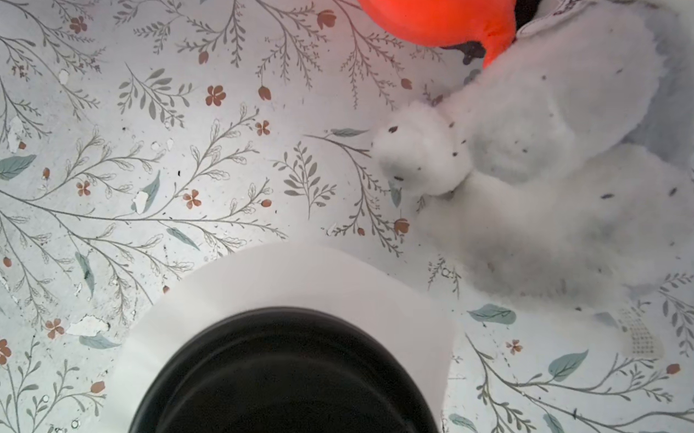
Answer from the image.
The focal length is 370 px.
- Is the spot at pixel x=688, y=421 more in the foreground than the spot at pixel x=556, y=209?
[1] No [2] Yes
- 1
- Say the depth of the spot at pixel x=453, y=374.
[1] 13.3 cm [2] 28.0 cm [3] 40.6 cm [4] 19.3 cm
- 2
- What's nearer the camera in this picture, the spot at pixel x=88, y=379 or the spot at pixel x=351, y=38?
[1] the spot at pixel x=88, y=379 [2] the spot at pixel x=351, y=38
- 1
